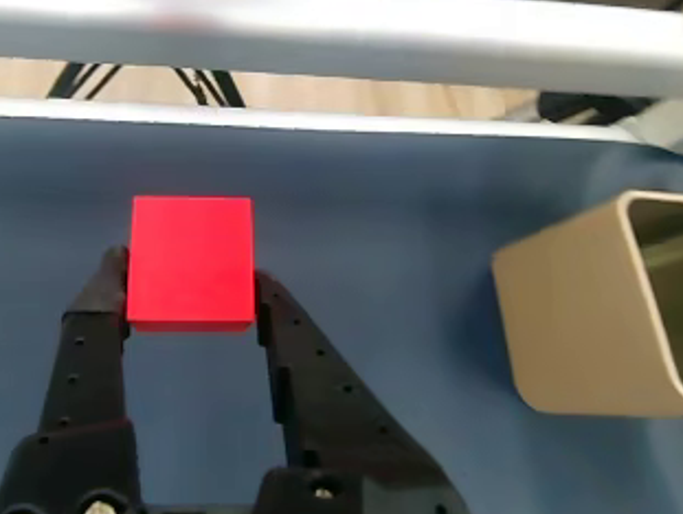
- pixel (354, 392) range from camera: 110 mm.
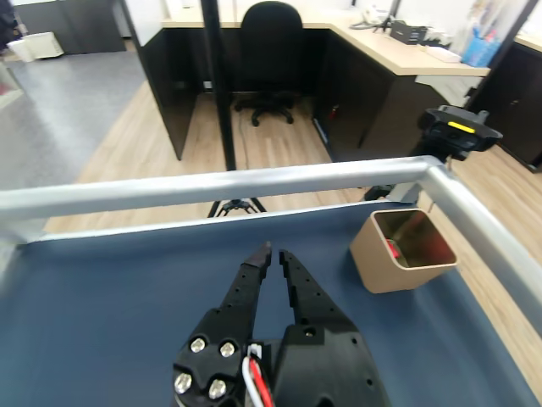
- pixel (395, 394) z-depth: 247 mm.
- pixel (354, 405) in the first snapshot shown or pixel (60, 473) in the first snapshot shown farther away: Pixel (354, 405) in the first snapshot shown.
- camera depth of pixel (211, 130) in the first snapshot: 303 mm.
